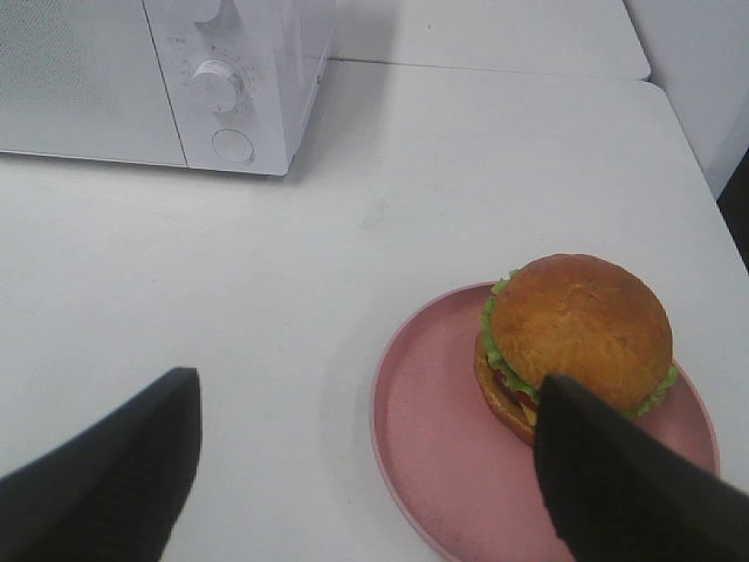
Prompt: Is the burger right of the gripper or left of it?
Response: Right

Prompt: Move the end effector until it points at the pink plate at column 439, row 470 — how far in each direction, sideways and vertical?
Response: Right 1.7 in; down 6.9 in

Prompt: What's the z-distance of the burger from the camera?
Response: 12.5 in

Prompt: How far away along the pointing direction is the pink plate from the gripper fingertips?
Response: 7.4 in

